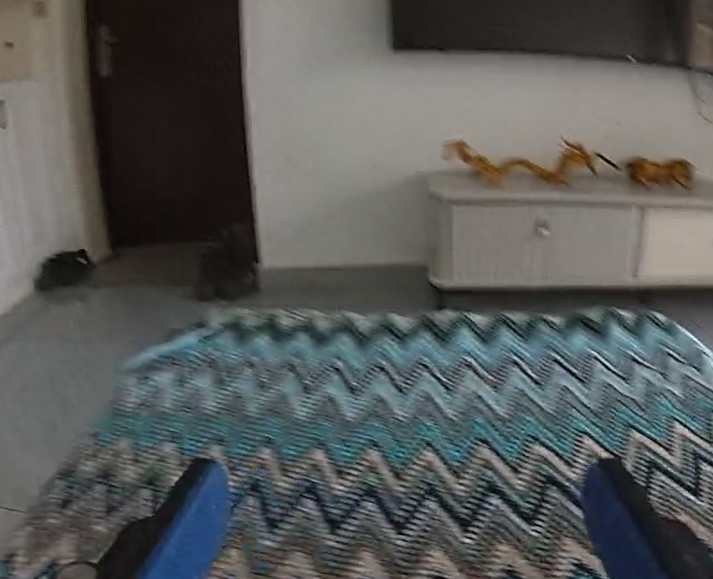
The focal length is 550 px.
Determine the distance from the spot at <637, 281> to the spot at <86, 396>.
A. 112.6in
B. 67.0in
B
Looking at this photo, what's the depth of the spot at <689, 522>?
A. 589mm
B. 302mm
B
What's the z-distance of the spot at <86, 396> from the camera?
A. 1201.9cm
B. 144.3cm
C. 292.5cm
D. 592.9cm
B
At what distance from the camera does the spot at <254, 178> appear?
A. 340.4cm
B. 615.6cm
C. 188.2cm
C
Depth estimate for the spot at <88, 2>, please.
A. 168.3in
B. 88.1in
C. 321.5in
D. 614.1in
B
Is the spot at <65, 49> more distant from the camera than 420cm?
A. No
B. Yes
A
